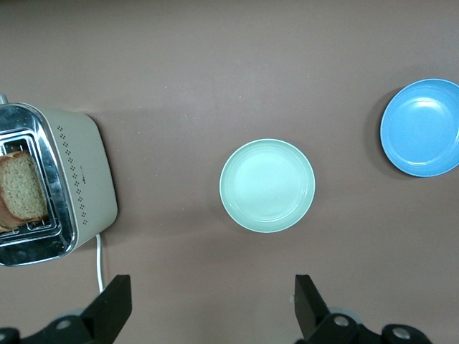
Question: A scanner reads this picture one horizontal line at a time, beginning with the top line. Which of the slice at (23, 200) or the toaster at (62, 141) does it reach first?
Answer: the toaster

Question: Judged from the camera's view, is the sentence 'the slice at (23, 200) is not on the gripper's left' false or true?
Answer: false

